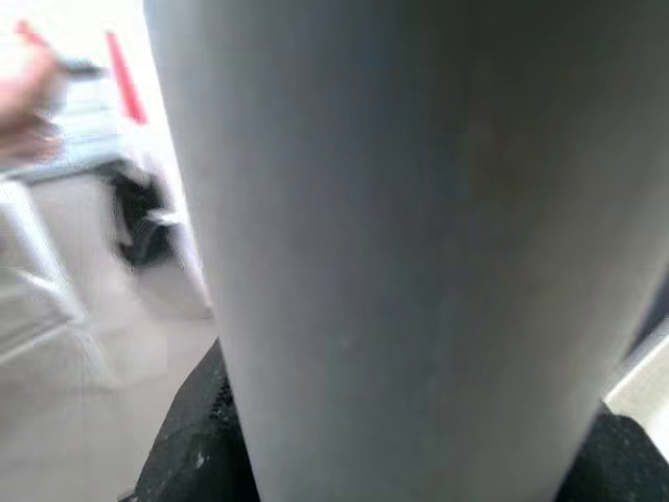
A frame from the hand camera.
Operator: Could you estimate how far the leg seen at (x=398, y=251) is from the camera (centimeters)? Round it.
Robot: 5
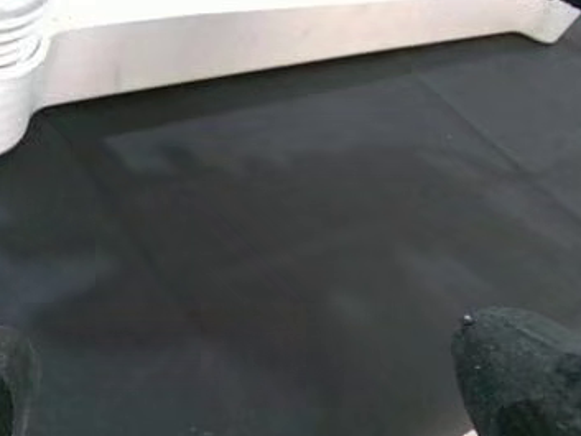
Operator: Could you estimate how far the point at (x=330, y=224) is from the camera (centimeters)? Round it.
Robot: 31
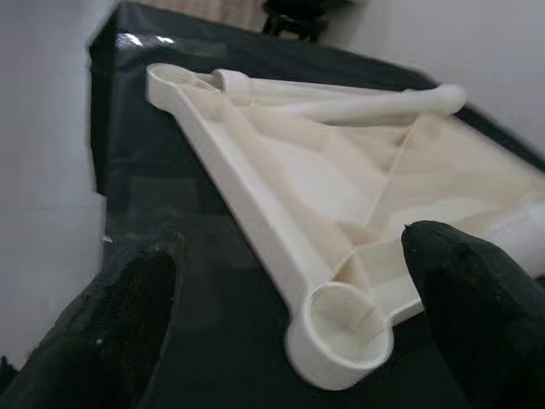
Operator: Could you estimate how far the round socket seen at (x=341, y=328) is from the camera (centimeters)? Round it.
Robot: 21
